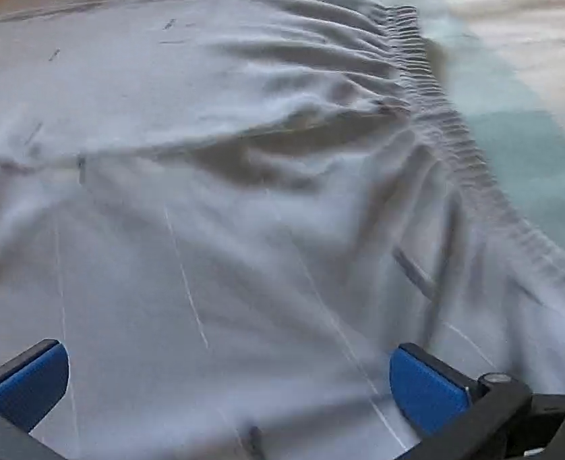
the point at (45, 246) observed depth (m):
0.194
Euclidean the point at (409, 365)–the point at (299, 229) (m):
0.082
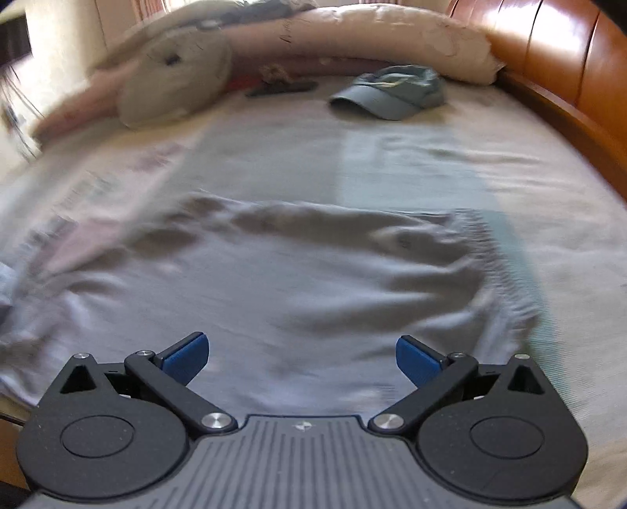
the point at (411, 269) observed depth (m):
0.194
Euclidean the point at (451, 399)–the point at (546, 327) (m):
0.161
